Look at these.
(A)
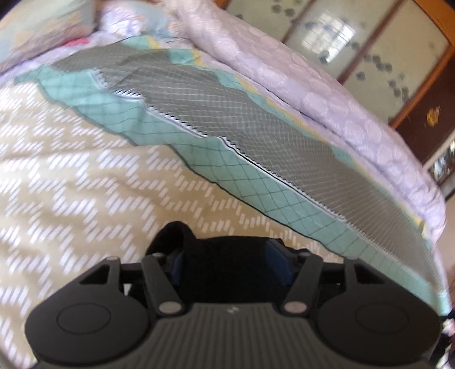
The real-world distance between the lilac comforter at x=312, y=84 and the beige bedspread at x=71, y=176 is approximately 32.7 inches.
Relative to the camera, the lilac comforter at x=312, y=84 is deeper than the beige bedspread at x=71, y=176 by 21.7 inches.
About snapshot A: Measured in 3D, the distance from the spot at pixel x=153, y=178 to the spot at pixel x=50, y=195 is 4.2 inches.
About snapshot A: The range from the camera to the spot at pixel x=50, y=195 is 5.3 inches.
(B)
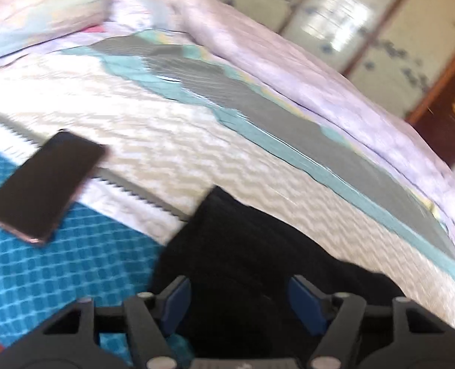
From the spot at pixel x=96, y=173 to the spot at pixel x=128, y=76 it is 11.4 inches.
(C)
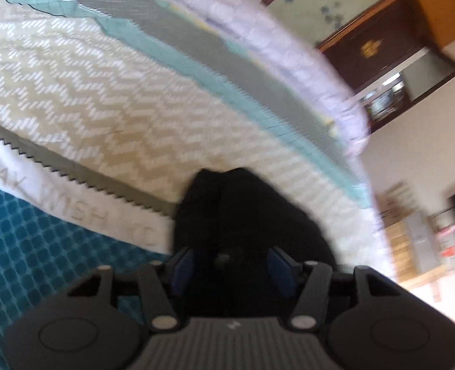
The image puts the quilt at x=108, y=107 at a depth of 9.1 inches.
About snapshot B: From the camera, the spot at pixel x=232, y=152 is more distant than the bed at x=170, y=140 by 2.4 inches.
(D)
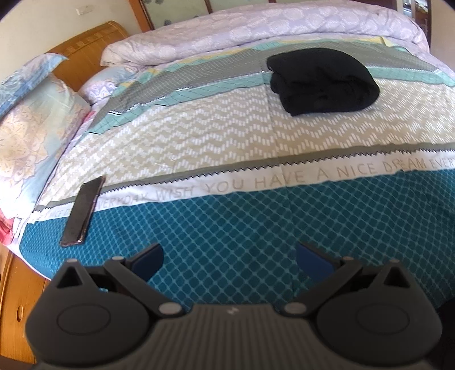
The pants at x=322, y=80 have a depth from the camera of 12.1 inches.
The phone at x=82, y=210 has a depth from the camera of 13.2 inches.
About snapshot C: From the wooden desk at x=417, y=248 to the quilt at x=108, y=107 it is 60.0 inches.
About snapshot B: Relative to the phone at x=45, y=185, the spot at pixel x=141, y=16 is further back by 20.4 inches.
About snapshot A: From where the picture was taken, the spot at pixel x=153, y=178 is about 8.0 inches away.
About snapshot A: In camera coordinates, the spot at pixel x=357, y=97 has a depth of 62.2 inches.
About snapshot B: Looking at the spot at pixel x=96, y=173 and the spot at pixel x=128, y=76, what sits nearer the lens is the spot at pixel x=96, y=173.
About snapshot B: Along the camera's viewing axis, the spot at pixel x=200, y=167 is 14.9 inches out.
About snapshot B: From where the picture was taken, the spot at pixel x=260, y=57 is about 39.2 inches away.
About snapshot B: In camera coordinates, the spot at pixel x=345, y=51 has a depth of 75.8 inches.
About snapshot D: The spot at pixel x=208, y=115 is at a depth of 16.7 inches.
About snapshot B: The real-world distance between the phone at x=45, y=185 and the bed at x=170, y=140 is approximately 7.9 inches.
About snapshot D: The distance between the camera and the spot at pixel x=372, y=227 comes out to 7.7 inches.
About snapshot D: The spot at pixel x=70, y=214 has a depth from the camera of 13.3 inches.
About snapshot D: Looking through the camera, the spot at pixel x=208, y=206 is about 10.7 inches away.
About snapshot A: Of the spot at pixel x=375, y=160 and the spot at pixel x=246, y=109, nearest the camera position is the spot at pixel x=246, y=109.
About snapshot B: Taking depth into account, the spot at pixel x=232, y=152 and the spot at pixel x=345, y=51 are 79.9 inches apart.
